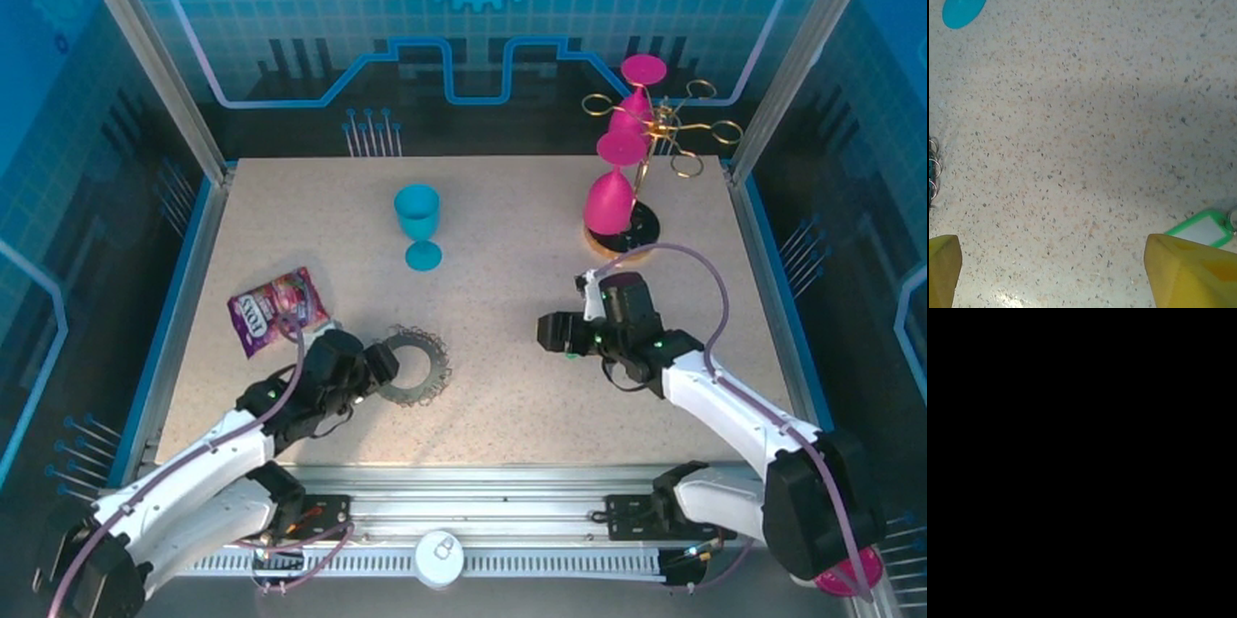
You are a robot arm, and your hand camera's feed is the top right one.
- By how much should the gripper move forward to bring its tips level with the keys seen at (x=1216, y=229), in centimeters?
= 5.4
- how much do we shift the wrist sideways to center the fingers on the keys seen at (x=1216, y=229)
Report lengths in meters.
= right by 0.103
